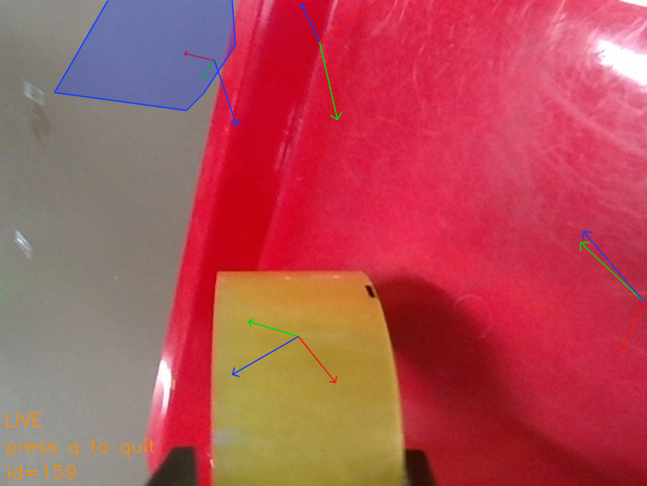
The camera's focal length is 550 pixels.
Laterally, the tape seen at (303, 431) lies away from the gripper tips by 0.2 cm right.
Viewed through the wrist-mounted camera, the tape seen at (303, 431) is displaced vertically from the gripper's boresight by 2.4 cm up.
